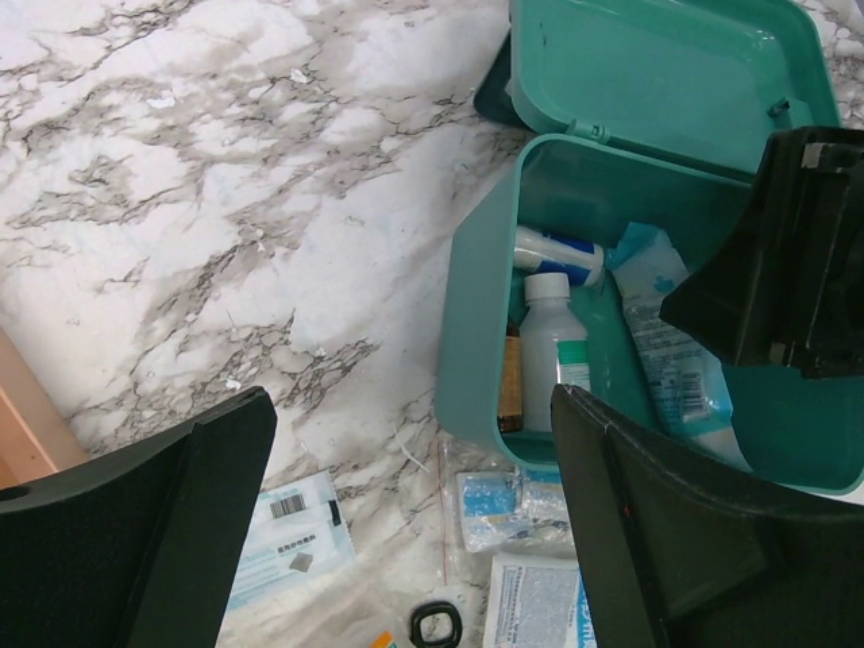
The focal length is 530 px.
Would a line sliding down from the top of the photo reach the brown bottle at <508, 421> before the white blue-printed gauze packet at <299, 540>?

yes

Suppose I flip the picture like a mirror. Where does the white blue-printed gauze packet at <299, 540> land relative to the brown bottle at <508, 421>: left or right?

right

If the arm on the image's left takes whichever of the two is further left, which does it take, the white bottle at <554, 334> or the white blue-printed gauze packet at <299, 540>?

the white blue-printed gauze packet

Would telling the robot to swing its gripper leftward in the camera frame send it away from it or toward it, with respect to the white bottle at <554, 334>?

away from it

